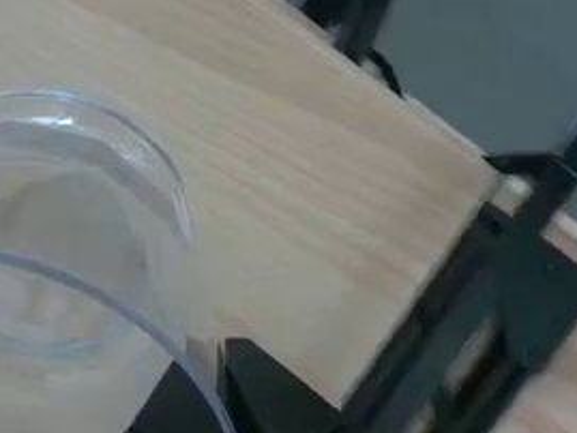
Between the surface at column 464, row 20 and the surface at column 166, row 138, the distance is 121.0 centimeters.
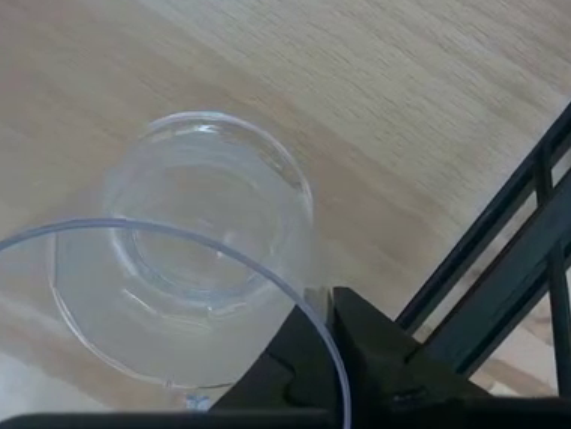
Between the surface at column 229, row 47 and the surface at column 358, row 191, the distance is 6.0 centimeters.
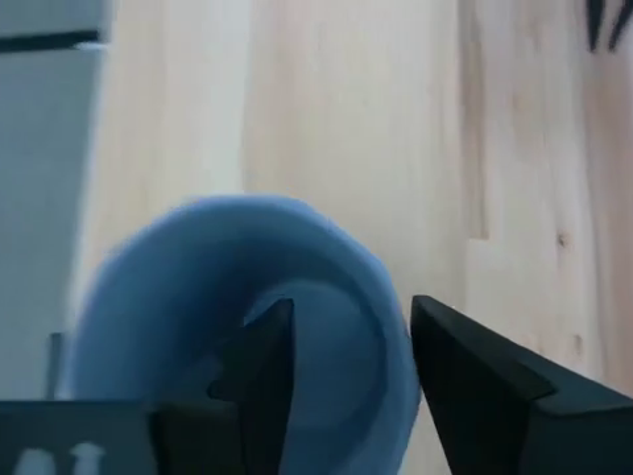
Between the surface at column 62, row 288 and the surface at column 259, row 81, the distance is 138.7 centimeters.
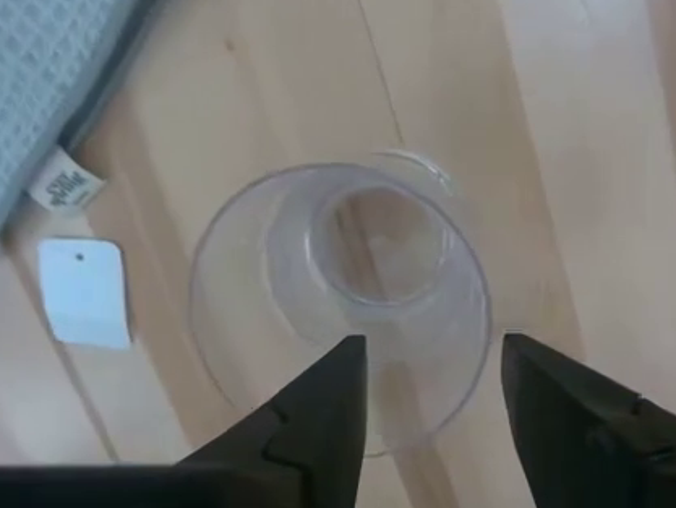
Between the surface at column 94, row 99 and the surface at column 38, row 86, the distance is 1.8 centimeters.
